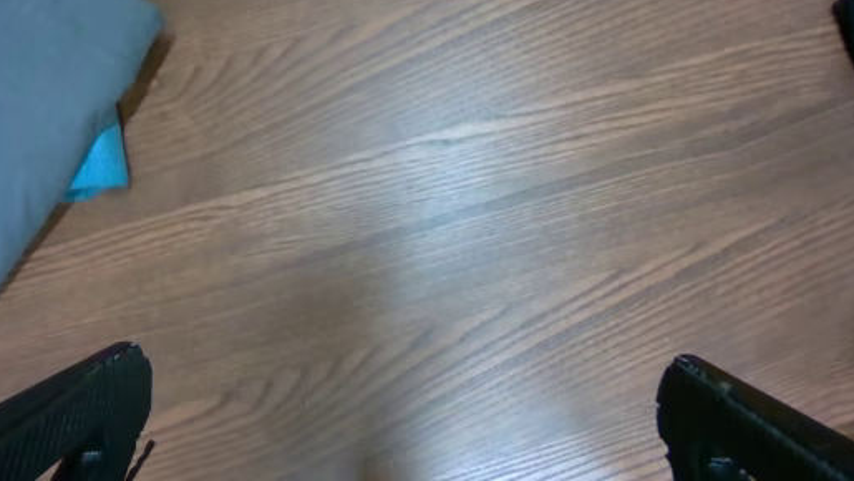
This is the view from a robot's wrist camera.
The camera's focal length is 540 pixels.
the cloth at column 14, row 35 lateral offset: left by 29.6 cm
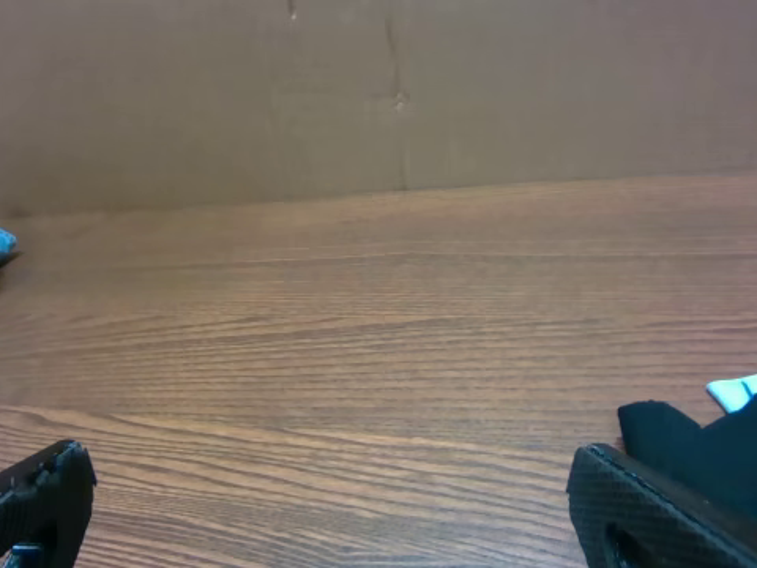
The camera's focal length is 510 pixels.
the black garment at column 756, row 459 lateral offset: right by 20.0 cm
